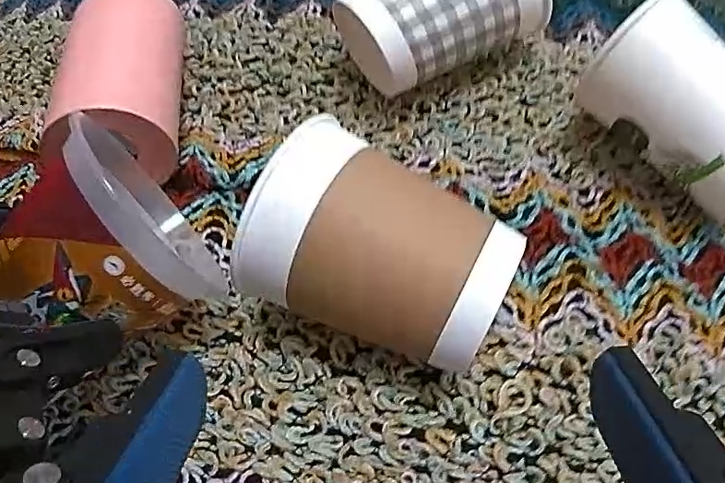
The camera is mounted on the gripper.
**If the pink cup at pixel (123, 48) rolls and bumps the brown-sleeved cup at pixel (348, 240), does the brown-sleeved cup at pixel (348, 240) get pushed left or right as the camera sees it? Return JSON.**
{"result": "right"}

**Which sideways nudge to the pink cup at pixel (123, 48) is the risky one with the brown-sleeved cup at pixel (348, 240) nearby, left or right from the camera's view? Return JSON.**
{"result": "right"}

